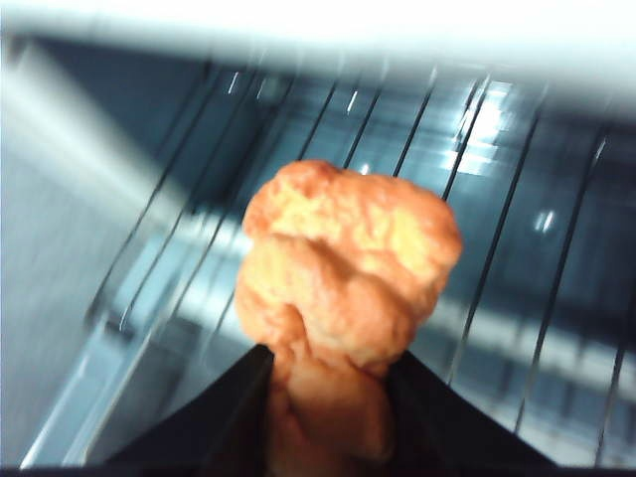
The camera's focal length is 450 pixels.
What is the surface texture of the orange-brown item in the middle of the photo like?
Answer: lumpy and uneven
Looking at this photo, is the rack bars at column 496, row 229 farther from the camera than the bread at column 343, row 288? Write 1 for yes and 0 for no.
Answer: 1
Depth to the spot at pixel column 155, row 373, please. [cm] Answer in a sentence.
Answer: The spot at pixel column 155, row 373 sits about 26.6 cm away.
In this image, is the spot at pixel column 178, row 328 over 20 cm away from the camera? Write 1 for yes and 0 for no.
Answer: 1
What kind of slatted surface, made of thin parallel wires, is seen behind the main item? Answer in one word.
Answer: rack
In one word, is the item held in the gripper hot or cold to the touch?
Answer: unknown
